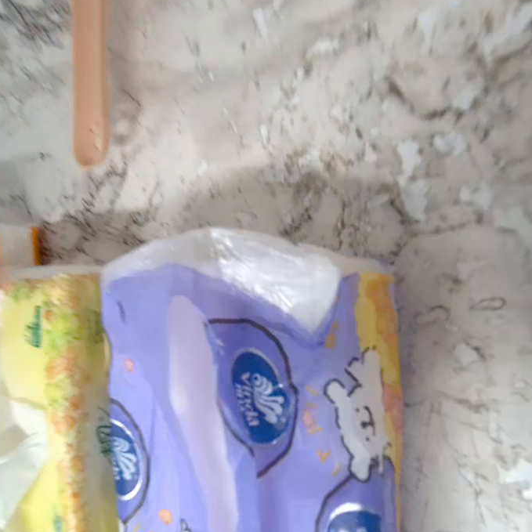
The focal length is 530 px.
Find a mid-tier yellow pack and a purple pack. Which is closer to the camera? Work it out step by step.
Mid-tier yellow pack: at (33, 484), depth: about 20.6 cm
Purple pack: at (247, 324), depth: about 13.2 cm
Comparison: 13.2 < 20.6
Closer: purple pack
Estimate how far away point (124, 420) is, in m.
0.16
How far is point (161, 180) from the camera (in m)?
0.23
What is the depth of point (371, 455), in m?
0.13
